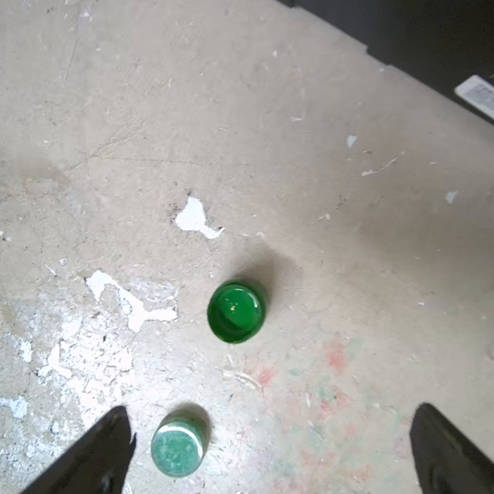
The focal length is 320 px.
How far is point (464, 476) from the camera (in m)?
0.066
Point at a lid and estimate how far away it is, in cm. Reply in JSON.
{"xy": [177, 450], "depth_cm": 19.2}
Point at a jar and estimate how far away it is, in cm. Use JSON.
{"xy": [238, 312], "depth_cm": 17.5}
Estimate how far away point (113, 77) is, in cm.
20.6
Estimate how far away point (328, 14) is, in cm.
19.0
